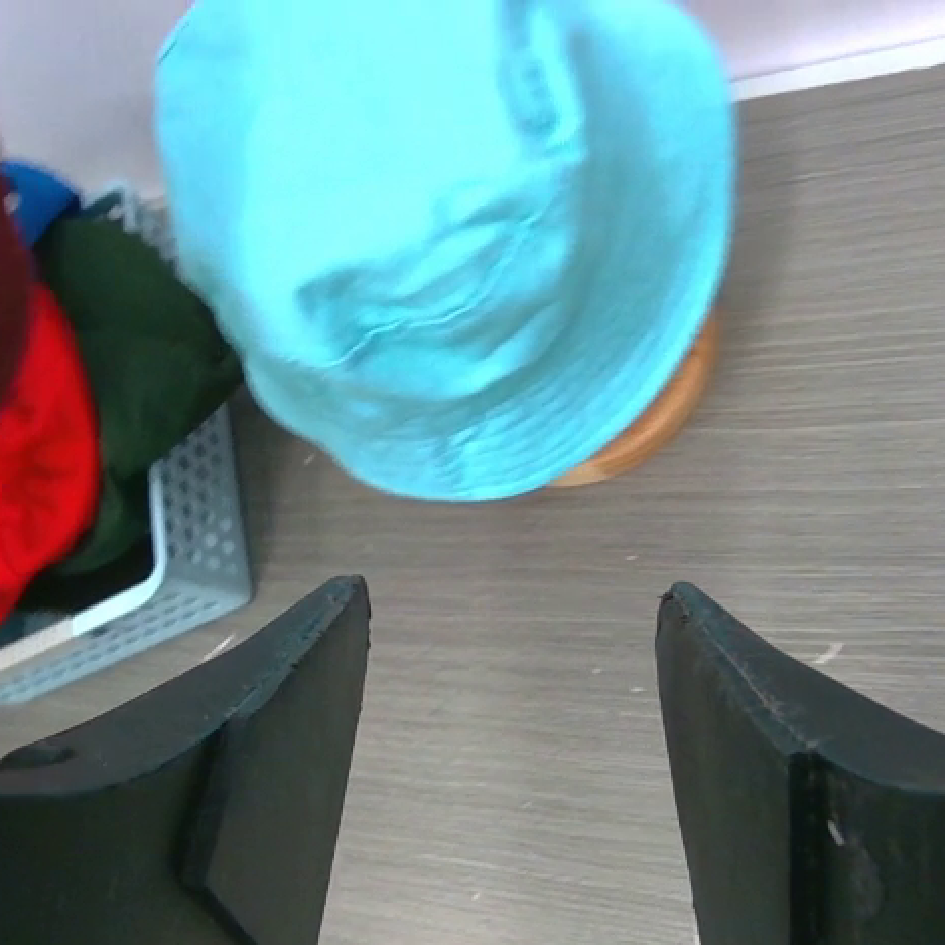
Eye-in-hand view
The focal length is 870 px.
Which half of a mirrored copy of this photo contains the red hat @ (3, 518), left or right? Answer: right
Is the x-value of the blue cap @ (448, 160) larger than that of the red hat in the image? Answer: yes
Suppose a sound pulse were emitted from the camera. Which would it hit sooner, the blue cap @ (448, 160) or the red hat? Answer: the blue cap
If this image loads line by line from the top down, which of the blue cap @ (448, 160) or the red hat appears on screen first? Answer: the blue cap
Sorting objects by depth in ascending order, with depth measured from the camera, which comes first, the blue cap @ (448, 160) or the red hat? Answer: the blue cap
